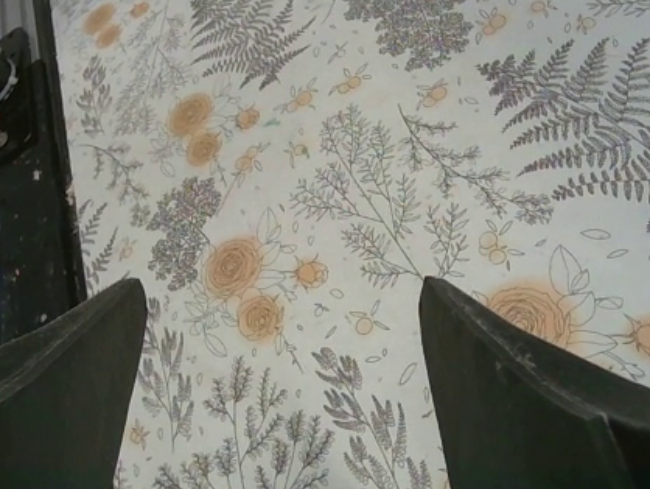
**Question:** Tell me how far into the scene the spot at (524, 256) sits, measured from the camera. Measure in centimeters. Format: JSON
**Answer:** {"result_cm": 30.6}

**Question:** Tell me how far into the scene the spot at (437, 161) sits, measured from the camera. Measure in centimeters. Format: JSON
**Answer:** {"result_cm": 35.0}

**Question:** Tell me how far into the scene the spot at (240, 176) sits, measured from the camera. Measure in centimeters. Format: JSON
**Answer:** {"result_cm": 40.7}

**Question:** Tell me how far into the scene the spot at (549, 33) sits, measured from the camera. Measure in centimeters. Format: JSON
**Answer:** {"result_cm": 35.7}

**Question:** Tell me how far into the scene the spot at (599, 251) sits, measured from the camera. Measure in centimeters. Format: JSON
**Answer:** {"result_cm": 29.2}

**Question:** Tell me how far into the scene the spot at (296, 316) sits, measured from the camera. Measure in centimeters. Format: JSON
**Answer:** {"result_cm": 34.2}

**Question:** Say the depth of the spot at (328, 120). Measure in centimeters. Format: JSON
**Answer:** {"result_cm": 39.7}

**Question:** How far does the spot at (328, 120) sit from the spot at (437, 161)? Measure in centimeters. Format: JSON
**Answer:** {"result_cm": 8.4}

